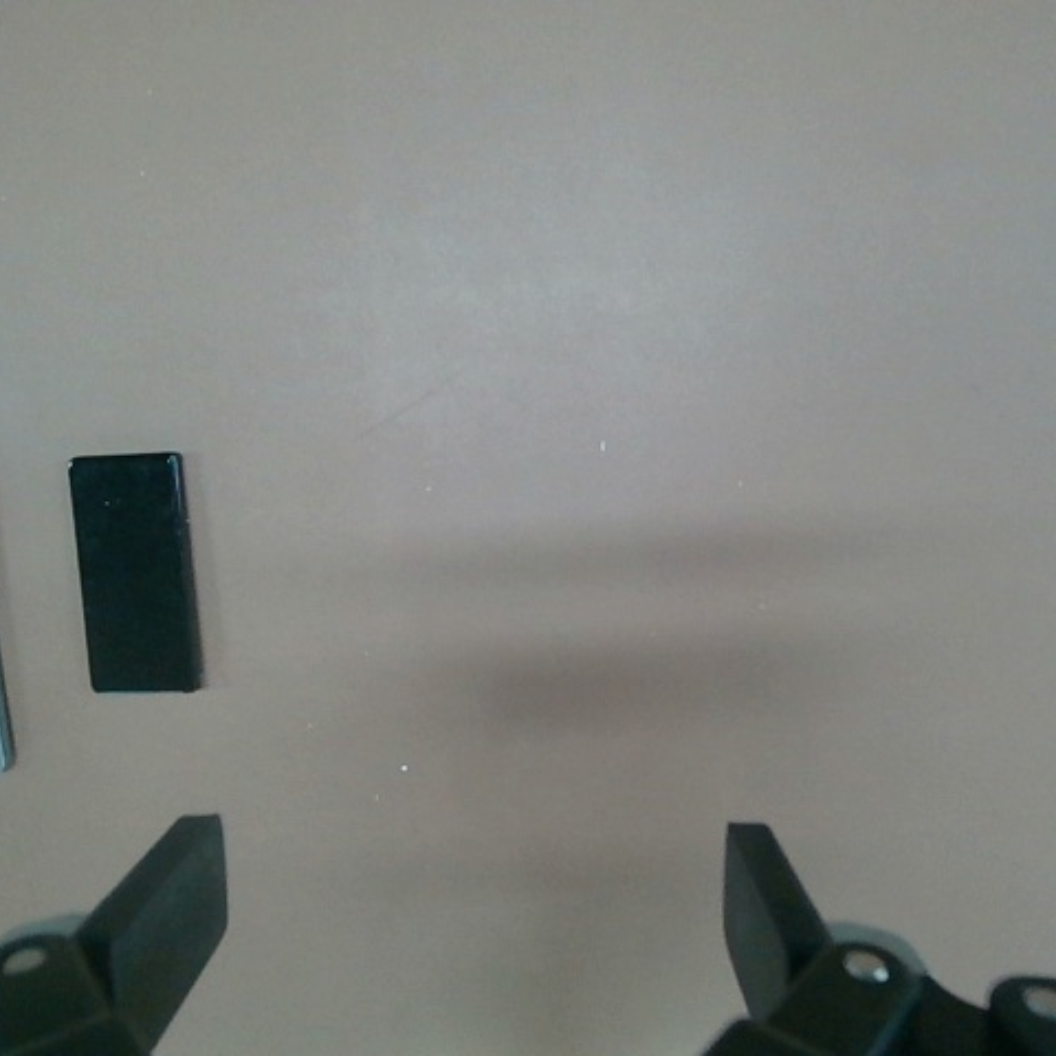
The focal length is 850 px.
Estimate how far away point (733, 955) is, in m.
0.142
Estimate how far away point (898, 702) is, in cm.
55.1
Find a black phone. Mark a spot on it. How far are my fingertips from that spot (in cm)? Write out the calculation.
Where the fingertips would meet: at (484, 841), depth ≈ 16.4 cm
Black phone: at (126, 496), depth ≈ 54.6 cm
Ahead = object depth − fingertip depth = 54.6 − 16.4 = 38.2 cm
Right of the fingertips ≈ -25.6 cm
Down from the fingertips ≈ -8.3 cm
Distance = √(ahead² + right² + down²) = √(38.2² + (-25.6)² + (-8.3)²) = 46.7 cm
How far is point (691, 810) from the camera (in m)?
0.567
